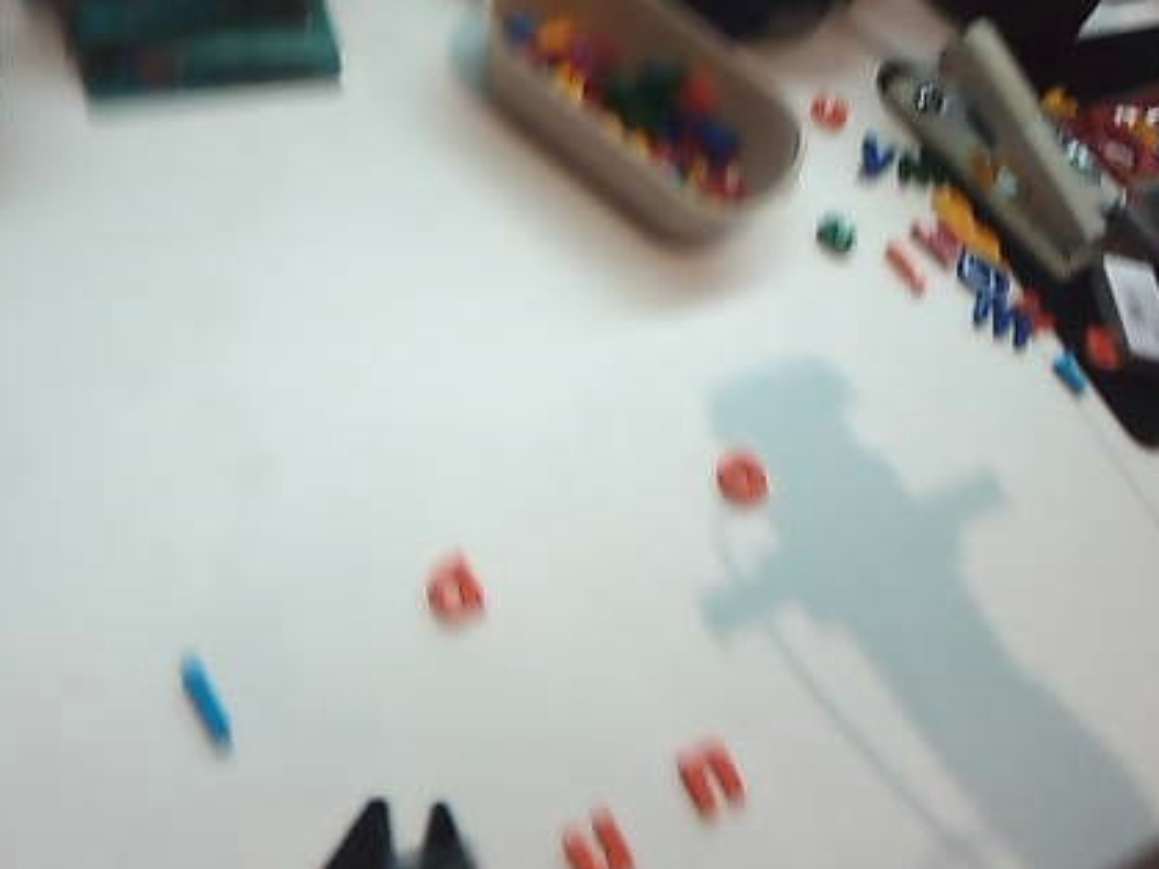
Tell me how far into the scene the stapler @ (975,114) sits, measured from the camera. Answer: 78.8 cm.
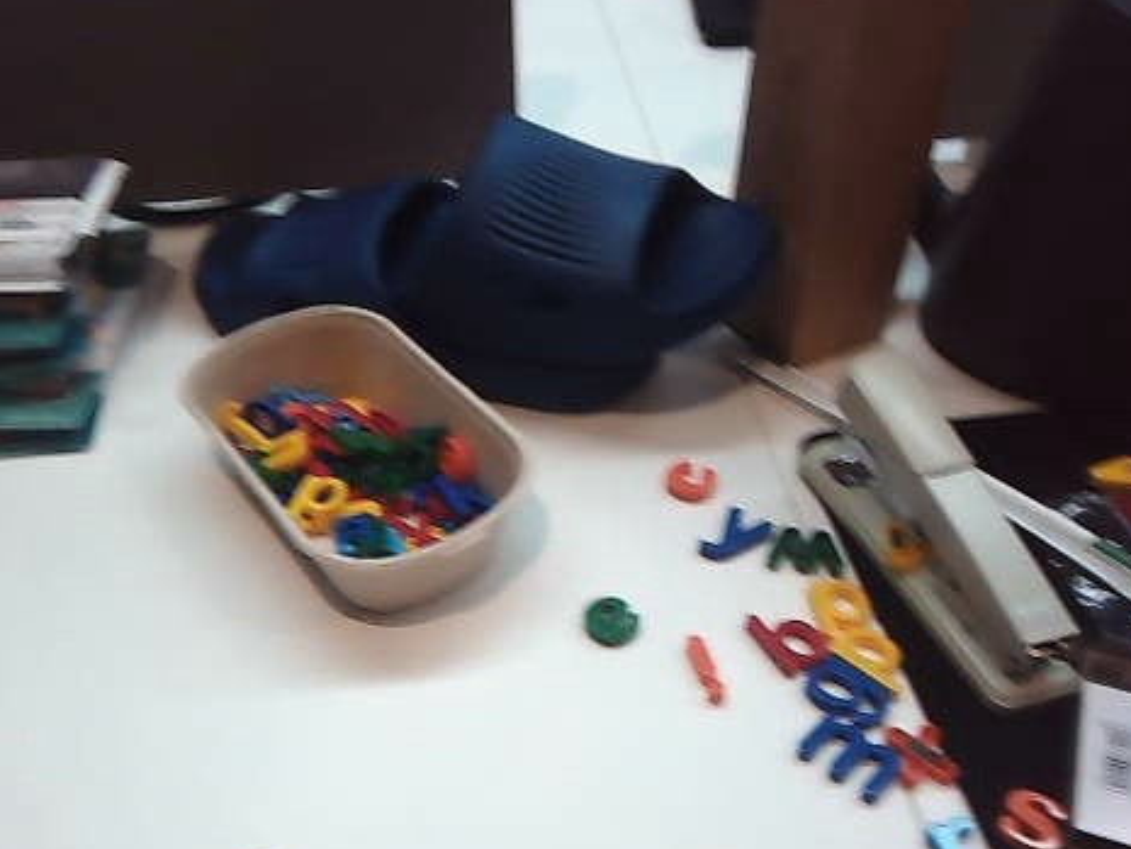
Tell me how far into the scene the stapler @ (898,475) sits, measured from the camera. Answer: 46.4 cm.
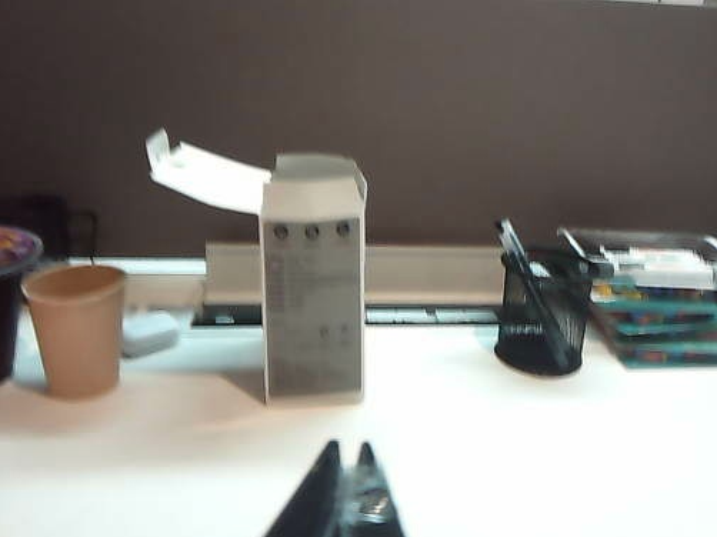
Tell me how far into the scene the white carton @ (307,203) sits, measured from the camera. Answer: 47.5 cm.
